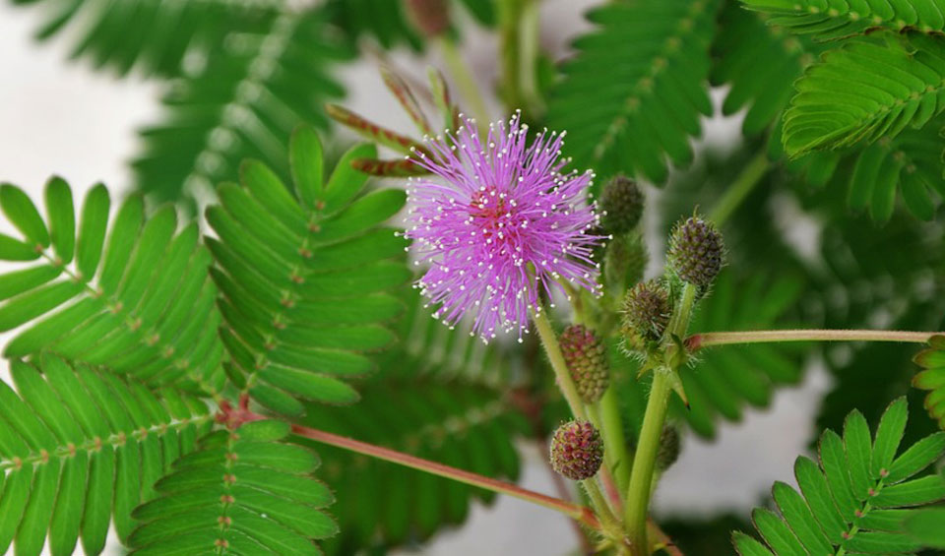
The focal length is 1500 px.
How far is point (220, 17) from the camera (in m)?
0.233
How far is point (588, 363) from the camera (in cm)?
13.6
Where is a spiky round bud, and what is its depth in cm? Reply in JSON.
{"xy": [586, 361], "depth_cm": 13.6}
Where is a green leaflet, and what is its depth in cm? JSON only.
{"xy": [305, 277], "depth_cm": 15.8}
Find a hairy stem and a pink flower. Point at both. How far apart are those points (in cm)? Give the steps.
Hairy stem: pixel (452, 473), depth ≈ 13.9 cm
Pink flower: pixel (498, 225), depth ≈ 13.8 cm
Difference across the image ≈ 2.3 cm
Depth difference = 13.9 − 13.8 = 0.1 cm
Straight-line distance = √(difference across the image² + depth difference²) = √(2.3² + 0.1²) = 2.3 cm
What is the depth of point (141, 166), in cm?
21.3
